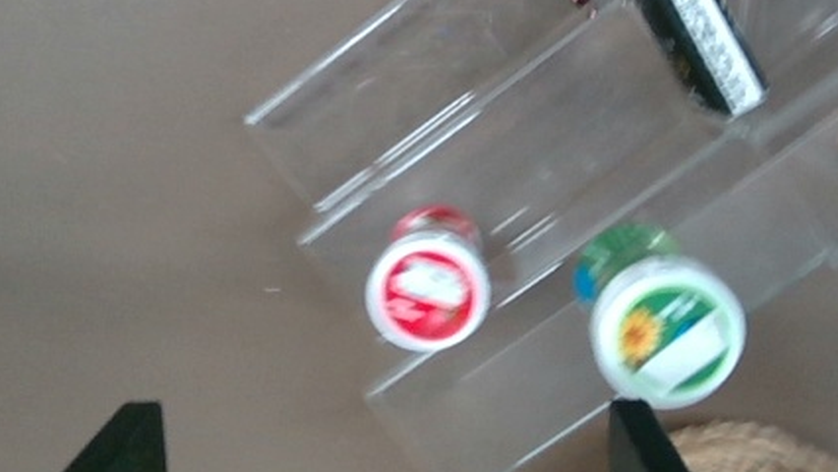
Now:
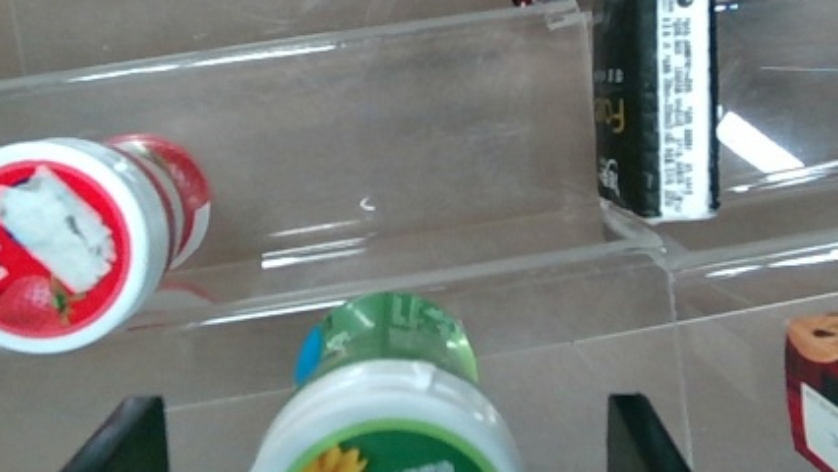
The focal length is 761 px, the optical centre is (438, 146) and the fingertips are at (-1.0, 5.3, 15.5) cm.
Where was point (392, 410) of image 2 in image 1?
[645, 287]
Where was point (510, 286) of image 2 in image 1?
[670, 191]
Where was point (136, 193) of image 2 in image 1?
[458, 245]
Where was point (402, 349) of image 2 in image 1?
[633, 256]
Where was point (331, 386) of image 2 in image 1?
[613, 290]
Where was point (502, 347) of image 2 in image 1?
[682, 224]
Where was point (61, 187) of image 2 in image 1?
[424, 261]
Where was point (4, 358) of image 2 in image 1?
[435, 356]
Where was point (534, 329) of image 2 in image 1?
[693, 204]
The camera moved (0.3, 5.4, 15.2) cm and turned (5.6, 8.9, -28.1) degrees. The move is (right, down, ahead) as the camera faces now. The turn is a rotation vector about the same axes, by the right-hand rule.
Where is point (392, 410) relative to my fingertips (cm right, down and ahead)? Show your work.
Same point in image 1: (645, 287)
Lens distortion: small, but the parallax is too slight for a reliable depth
Depth ≈ 13.4 cm
Right of the camera = (x - centre x) · depth / focal length = (392 - 438) · 13.4 / 761 = -0.8 cm
Down from the camera = (y - centre y) · depth / focal length = (410 - 146) · 13.4 / 761 = 4.6 cm
Offset = (right, down, depth) - fingertips = (-0.8, 4.6, 13.4) - (-1.0, 5.3, 15.5) = (0.2, -0.7, -2.1) cm
Would the fingertips close on that exact spot? yes
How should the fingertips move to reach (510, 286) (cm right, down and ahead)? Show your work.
Same point in image 1: (670, 191)
Lens distortion: small
Corrected for the turn = (670, 191) rotated by (-5.6, -8.9, 28.1) degrees = (488, 336)
Shift in y = 336 - 286 = 50 px
Pixels from centre = 336 - 146 = 190 px
Depth = (focal length · move down - pixels from centre · move ahead) / shift = (761 · 5.4 - 190 · 15.2) / 50 = (4109.4 - 2888) / 50 = 1221.4 / 50 = 24.4 cm
Right of the camera = (x - centre x) · depth / focal length = (510 - 438) · 24.4 / 761 = 2.3 cm
Down from the camera = (y - centre y) · depth / focal length = (286 - 146) · 24.4 / 761 = 4.5 cm
Offset = (right, down, depth) - fingertips = (2.3, 4.5, 24.4) - (-1.0, 5.3, 15.5) = (3.3, -0.8, 8.9) cm
Would the fingertips close on that exact spot? no
